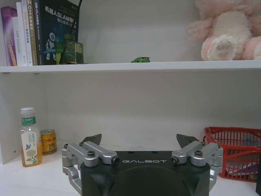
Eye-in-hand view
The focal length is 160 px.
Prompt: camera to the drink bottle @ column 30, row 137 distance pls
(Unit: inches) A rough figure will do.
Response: 21 inches

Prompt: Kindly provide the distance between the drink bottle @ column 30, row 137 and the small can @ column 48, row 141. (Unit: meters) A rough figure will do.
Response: 0.10 meters

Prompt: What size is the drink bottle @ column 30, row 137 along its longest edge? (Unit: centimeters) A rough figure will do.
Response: 21 centimeters

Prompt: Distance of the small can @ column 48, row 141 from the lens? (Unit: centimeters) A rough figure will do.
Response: 63 centimeters

